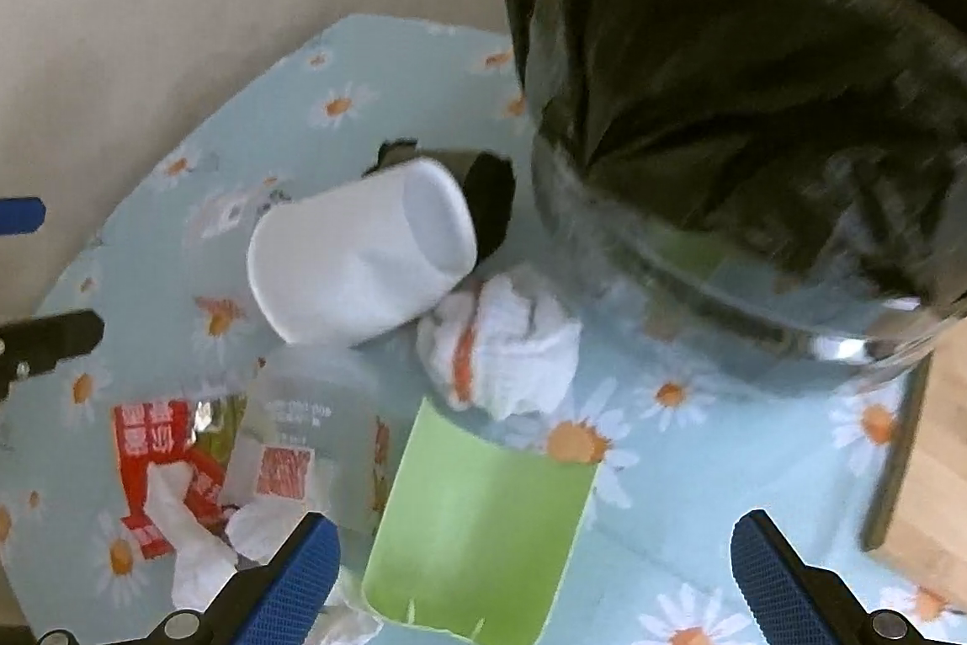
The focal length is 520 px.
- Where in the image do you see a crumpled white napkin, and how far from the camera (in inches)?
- (506, 339), 7.9 inches
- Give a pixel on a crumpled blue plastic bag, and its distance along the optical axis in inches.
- no crumpled blue plastic bag in view
